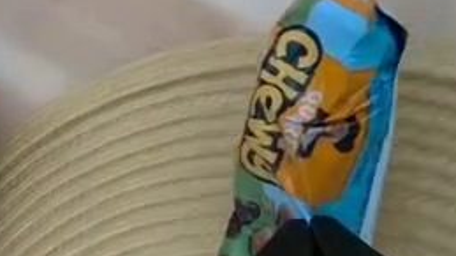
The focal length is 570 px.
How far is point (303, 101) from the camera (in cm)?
10.7
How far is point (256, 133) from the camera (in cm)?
11.2
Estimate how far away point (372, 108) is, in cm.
10.8
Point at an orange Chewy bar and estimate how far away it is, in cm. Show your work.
Pixel: (307, 113)
Opposite edges: (246, 113), (389, 144)
Span in the image = √((389 − 246)² + (144 − 113)²) = 146 px
Real span ≈ 2.9 cm
Depth = focal length × real span ÷ span in the image = 570 × 2.9 ÷ 146 = 11.3 cm
